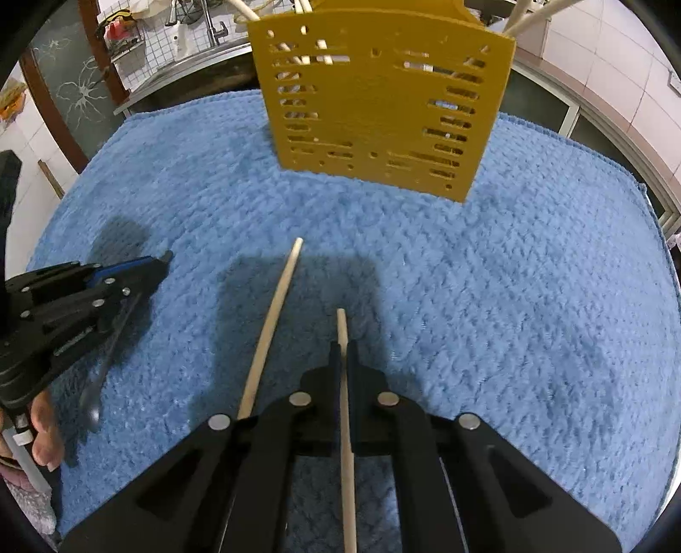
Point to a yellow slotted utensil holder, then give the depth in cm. (383, 106), 13 centimetres
